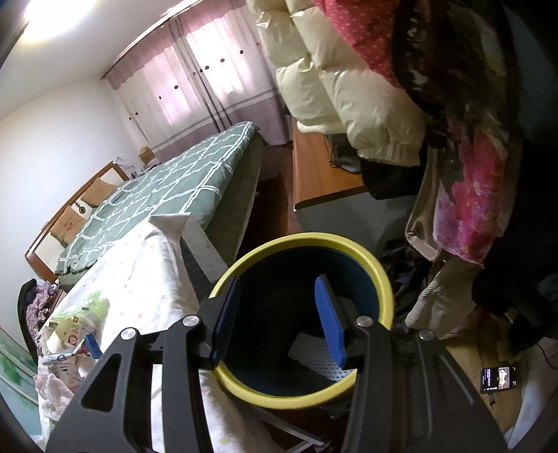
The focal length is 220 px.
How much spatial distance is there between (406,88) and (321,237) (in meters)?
0.216

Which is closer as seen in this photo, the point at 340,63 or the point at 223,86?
the point at 340,63

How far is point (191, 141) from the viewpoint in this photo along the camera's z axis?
281.9cm

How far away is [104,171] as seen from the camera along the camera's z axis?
2206 millimetres

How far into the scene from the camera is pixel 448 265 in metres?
0.263

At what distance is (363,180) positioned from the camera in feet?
1.257

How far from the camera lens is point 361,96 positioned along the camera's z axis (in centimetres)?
17.8

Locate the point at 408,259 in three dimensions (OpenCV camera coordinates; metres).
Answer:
(0.418, 0.100, 0.582)

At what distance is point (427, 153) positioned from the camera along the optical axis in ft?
0.696

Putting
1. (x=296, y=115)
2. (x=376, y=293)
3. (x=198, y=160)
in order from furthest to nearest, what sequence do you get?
(x=198, y=160) → (x=296, y=115) → (x=376, y=293)

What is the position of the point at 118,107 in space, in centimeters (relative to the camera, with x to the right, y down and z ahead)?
(-262.3, -199.5, 237.9)

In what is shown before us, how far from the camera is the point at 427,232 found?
24.0 centimetres

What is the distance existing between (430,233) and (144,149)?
3788mm

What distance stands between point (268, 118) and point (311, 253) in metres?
2.646

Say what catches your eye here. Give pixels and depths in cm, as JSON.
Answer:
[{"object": "yellow-rimmed bin", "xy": [303, 314], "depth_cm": 37.7}]

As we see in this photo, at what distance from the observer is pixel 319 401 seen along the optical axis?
0.456ft

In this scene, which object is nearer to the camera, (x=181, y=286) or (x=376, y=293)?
(x=376, y=293)

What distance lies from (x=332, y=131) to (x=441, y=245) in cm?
21.0
